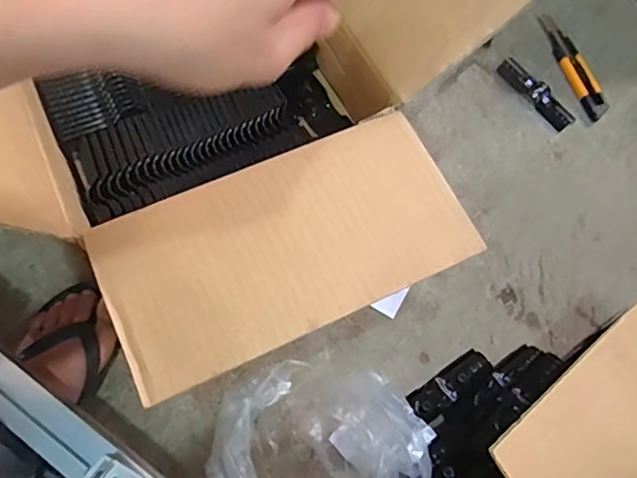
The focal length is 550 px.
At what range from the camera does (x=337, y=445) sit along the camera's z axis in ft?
1.914

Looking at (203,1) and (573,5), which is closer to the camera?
(203,1)

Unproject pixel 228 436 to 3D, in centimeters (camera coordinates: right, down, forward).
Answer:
(-8.9, 19.5, 54.0)

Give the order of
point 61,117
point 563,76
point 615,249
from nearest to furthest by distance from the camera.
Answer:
1. point 61,117
2. point 615,249
3. point 563,76

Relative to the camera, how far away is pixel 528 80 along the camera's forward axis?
789 mm

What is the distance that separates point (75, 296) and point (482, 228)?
502mm

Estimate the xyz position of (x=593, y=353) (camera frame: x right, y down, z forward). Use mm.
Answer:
(226, 95, 448)

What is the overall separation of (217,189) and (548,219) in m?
0.485

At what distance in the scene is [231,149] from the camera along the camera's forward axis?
0.500 meters

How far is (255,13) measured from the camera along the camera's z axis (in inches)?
7.98

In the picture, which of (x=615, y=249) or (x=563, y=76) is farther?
(x=563, y=76)

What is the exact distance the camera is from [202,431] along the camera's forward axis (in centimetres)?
59.4

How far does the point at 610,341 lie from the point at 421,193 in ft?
0.695

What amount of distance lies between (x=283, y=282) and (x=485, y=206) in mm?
420

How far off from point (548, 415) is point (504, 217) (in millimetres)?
328

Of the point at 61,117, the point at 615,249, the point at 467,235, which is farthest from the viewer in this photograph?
the point at 615,249

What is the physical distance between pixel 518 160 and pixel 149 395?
0.586 meters

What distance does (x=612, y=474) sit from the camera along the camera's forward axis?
1.497 feet

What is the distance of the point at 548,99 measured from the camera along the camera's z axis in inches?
30.62

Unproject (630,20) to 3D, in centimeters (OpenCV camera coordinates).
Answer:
(49.2, -34.5, 85.7)

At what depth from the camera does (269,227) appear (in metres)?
0.391

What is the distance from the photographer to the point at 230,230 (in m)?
0.389

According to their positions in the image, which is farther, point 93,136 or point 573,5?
point 573,5
